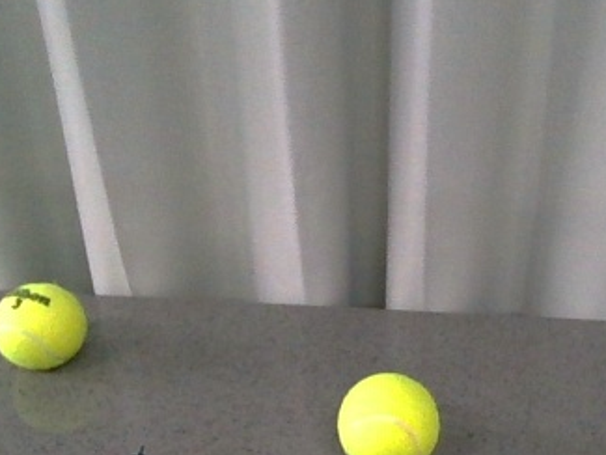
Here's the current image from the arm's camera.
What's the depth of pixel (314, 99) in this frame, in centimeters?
approx. 61.7 cm

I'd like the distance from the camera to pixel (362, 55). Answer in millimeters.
approx. 625 mm

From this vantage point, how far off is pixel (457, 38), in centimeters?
approx. 57.7 cm

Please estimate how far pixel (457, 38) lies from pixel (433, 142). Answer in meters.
approx. 0.082 m

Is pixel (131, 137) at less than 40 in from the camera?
yes

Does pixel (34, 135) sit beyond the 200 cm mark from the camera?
no

